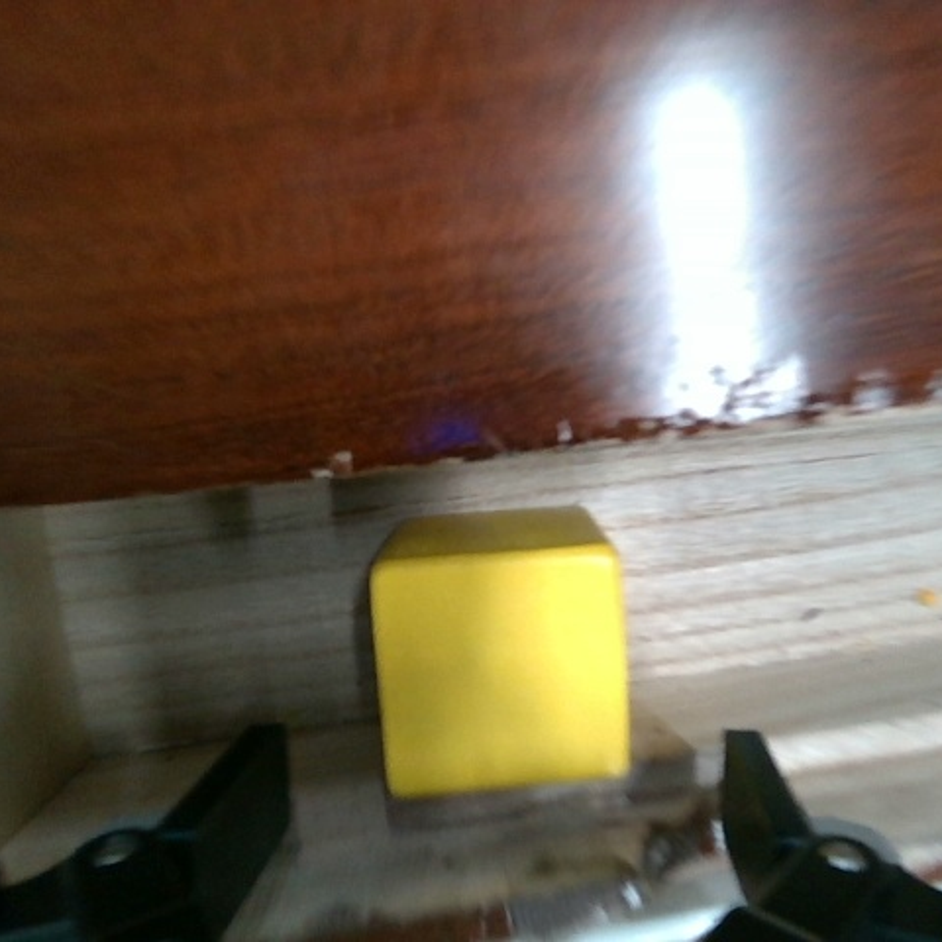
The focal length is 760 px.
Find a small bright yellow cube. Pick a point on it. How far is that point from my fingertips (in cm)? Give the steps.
Where the fingertips would meet: at (512, 750), depth ≈ 16.4 cm
Small bright yellow cube: at (499, 607), depth ≈ 14.9 cm
Forward = object depth - fingertip depth = 14.9 - 16.4 = -1.5 cm
Right of the fingertips ≈ -0.1 cm
Down from the fingertips ≈ -3.4 cm
Distance = sqrt(forward^2 + right^2 + down^2) = sqrt((-1.5)^2 + (-0.1)^2 + (-3.4)^2) = 3.7 cm
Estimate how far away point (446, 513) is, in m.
0.19
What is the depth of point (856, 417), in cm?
10.5
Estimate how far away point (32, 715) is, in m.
0.17
